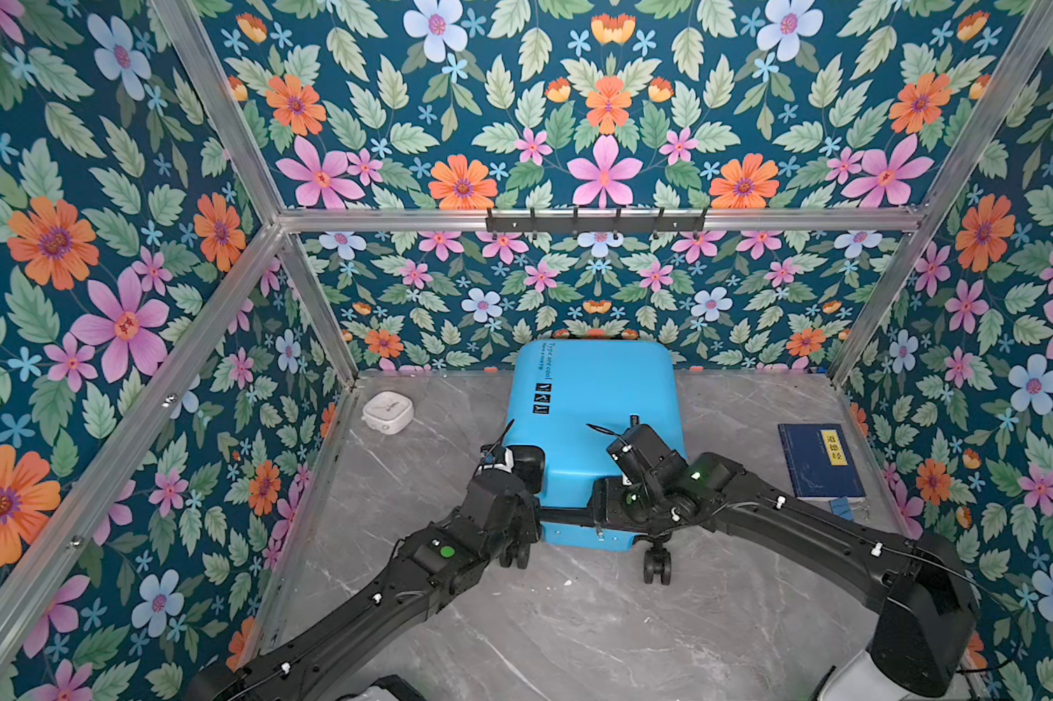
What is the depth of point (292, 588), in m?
0.916
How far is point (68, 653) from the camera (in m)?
0.582
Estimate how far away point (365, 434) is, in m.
1.106
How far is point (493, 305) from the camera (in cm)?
111.1
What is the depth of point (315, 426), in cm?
113.8
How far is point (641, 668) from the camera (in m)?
0.818
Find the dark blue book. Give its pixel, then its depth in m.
(821, 464), 1.053 m
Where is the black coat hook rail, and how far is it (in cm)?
(576, 224), 93.2 cm
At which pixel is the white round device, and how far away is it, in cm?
(388, 412), 110.2 cm
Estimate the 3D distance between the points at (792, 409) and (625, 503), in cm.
62.4
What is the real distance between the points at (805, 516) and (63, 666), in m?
0.823
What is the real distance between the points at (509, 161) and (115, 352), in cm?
63.2
